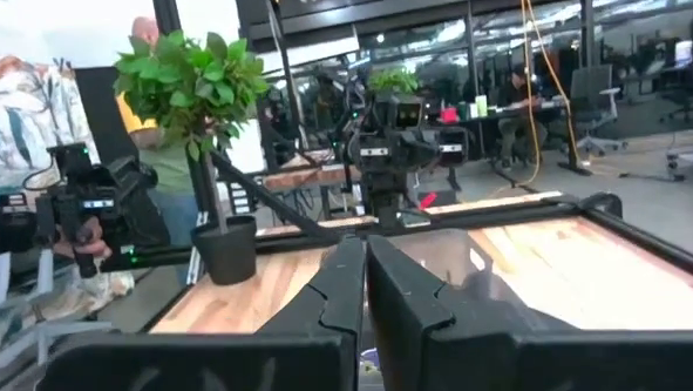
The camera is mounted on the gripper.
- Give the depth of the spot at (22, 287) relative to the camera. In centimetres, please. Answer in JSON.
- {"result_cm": 205}
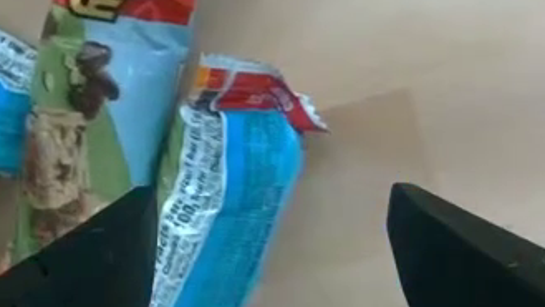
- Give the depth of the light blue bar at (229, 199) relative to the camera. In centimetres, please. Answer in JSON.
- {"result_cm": 13}
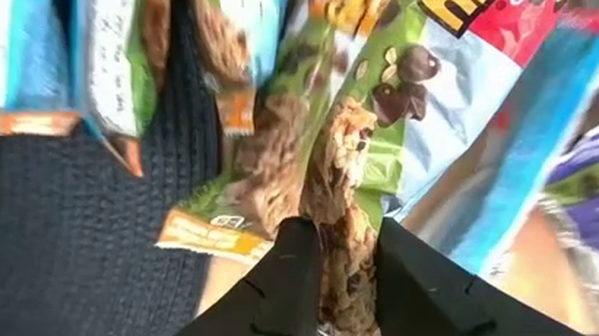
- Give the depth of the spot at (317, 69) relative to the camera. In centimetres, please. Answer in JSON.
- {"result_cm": 14}
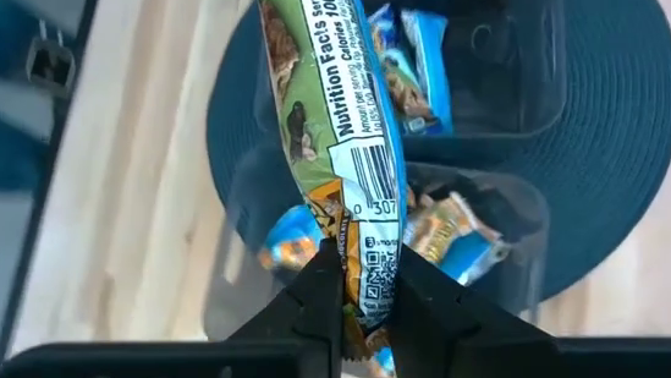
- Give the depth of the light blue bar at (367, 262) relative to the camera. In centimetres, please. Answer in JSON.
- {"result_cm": 9}
